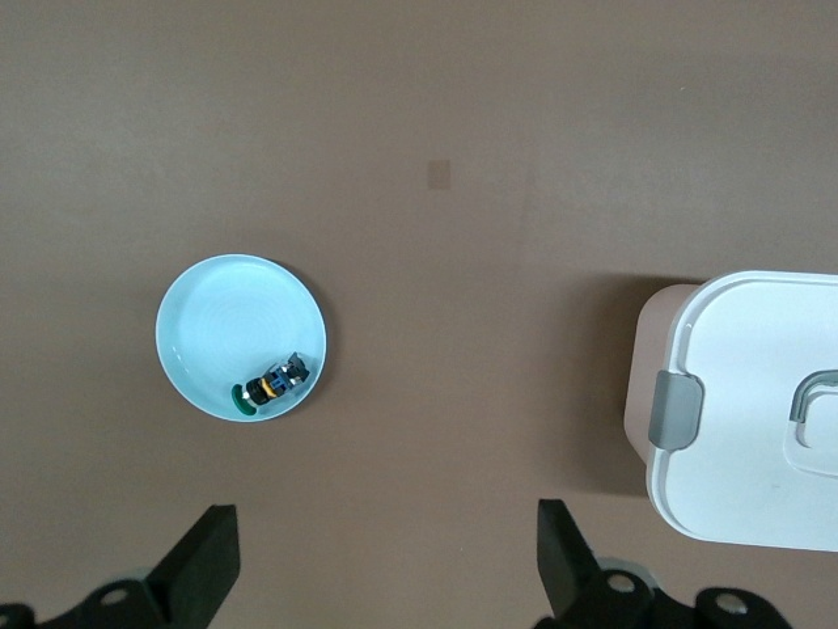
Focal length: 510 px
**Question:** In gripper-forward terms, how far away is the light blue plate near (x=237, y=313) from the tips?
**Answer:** ~0.394 m

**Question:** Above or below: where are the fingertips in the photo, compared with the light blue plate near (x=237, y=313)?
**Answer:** below

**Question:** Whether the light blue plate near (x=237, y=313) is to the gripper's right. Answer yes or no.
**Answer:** no

